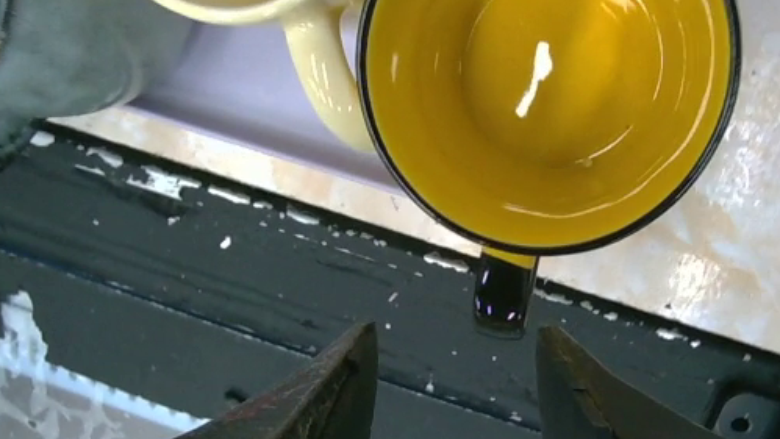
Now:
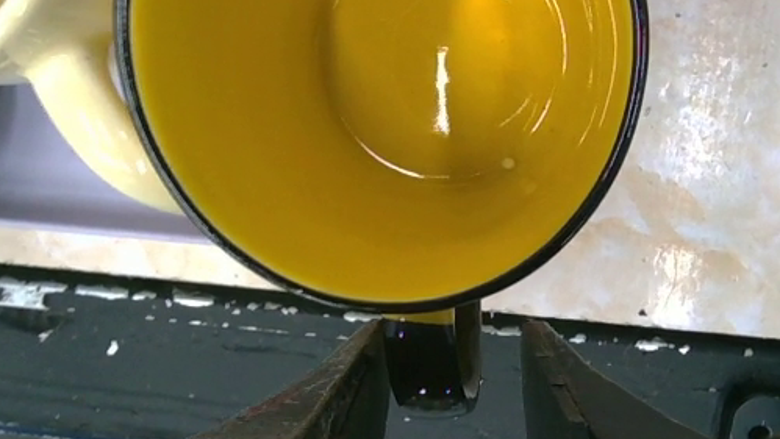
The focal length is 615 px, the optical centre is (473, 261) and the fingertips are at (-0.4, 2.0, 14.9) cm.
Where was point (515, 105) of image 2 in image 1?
[604, 118]
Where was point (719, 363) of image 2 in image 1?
[721, 361]
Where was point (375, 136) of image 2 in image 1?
[488, 111]
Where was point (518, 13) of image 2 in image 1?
[629, 47]
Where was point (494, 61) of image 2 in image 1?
[597, 79]
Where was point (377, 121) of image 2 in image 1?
[492, 99]
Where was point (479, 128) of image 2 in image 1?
[570, 128]
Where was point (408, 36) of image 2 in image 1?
[535, 41]
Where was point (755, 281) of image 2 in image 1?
[766, 301]
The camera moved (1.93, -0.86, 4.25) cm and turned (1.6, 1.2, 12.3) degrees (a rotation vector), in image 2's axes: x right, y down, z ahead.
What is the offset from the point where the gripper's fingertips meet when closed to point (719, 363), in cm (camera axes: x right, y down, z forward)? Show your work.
Match in image 1: (721, 361)
Lens distortion: small
With the camera's turn undone = (721, 361) rotated by (-1.6, -1.2, -12.3) degrees = (724, 324)
Shift in y = 324 - 363 = -39 px
Pixels from centre = 324 - 261 = 63 px
Depth = (focal length * move down - pixels from centre * move ahead) / shift = (615 * (-0.86) - 63 * 4.25) / (-39) = (-528.9 - 267.75) / (-39) = -796.65 / (-39) = 20.4 cm
Right of the camera = (x - centre x) * depth / focal length = (719 - 473) * 20.4 / 615 = 8.2 cm
Down from the camera = (y - centre y) * depth / focal length = (363 - 261) * 20.4 / 615 = 3.4 cm
From the fingertips = (right, down, depth) - fingertips = (8.2, 3.4, 20.4) - (-0.4, 2.0, 14.9) = (8.6, 1.4, 5.5) cm
Between the fingers? no
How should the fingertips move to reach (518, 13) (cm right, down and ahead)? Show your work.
Match in image 1: (629, 47)
Lens distortion: small
With the camera's turn undone = (629, 47) rotated by (-1.6, -1.2, -12.3) degrees = (567, 40)
Shift in x = 567 - 518 = 49 px
Pixels from centre = 567 - 473 = 94 px
Depth = (focal length * move right - pixels from centre * move ahead) / shift = (615 * 1.93 - 94 * 4.25) / 49 = (1186.95 - 399.5) / 49 = 787.45 / 49 = 16.1 cm
Right of the camera = (x - centre x) * depth / focal length = (518 - 473) * 16.1 / 615 = 1.2 cm
Down from the camera = (y - centre y) * depth / focal length = (13 - 261) * 16.1 / 615 = -6.5 cm
From the fingertips = (right, down, depth) - fingertips = (1.2, -6.5, 16.1) - (-0.4, 2.0, 14.9) = (1.6, -8.5, 1.2) cm
Between the fingers? no
